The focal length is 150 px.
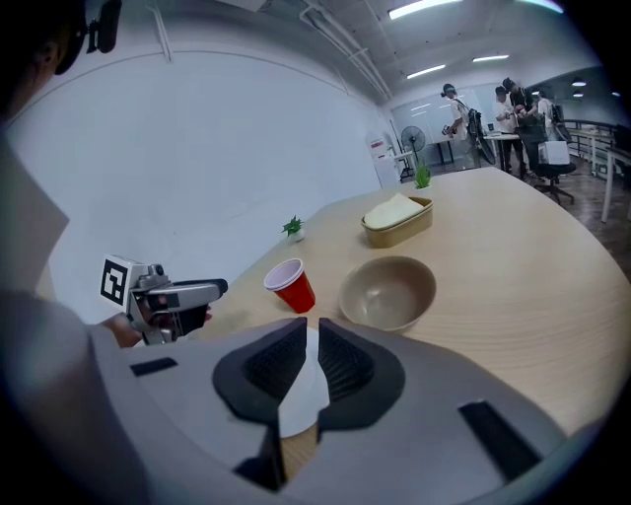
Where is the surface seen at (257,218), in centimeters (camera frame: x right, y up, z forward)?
(-29.2, 13.7, 70.8)

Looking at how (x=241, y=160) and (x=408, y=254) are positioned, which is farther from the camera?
(x=241, y=160)

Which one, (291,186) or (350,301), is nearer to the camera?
(350,301)

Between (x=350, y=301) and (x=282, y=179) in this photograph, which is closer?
(x=350, y=301)

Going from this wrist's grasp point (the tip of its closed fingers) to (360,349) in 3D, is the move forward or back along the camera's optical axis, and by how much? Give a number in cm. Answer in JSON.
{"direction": "back", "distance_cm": 4.2}

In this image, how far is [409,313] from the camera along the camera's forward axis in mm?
167

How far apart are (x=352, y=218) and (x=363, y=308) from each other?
41.9cm

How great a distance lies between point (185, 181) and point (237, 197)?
0.778 ft

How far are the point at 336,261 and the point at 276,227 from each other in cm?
51.8

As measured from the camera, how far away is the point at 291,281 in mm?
216

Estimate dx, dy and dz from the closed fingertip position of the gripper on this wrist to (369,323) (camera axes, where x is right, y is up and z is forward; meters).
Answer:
(0.081, -0.054, 0.081)

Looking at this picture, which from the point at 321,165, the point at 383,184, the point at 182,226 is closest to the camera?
the point at 182,226

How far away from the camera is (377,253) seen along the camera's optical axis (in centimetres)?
31.3

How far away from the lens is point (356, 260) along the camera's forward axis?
326 mm

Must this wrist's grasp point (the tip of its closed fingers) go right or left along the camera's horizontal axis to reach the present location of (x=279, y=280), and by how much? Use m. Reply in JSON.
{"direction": "left", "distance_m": 0.060}

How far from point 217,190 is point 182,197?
151 mm

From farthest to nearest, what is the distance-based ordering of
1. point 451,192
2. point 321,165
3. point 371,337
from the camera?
point 321,165
point 451,192
point 371,337

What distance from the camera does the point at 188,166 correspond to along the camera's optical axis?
47.2cm

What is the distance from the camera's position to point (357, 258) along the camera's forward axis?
33.2 cm

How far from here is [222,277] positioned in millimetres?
562

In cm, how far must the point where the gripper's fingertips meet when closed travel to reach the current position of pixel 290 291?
12.4

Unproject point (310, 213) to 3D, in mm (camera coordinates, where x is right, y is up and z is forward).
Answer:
(-42, 216, 978)

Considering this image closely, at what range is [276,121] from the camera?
0.820 metres

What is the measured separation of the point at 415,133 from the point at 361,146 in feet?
10.198

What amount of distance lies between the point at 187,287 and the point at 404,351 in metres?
0.230

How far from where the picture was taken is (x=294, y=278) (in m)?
0.218

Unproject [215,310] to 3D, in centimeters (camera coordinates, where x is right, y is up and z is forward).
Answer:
(-32.5, -20.7, 40.5)
